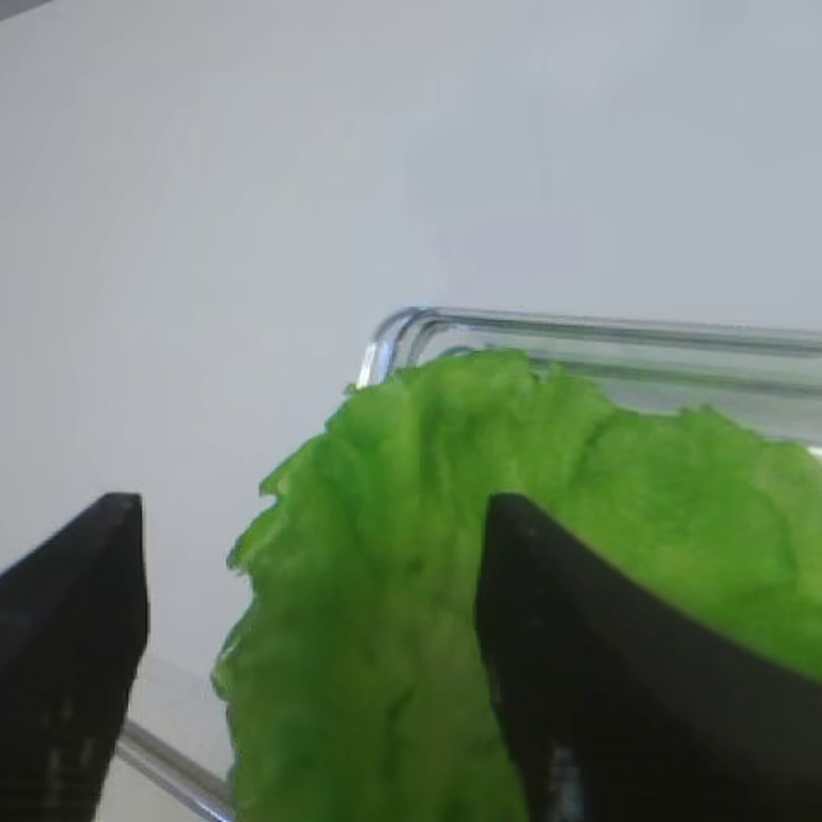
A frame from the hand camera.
[INFO] tool tip to the leaf at pixel (427, 531) along axis (inches): 1.3
[INFO] required lateral move for the leaf at pixel (427, 531): right
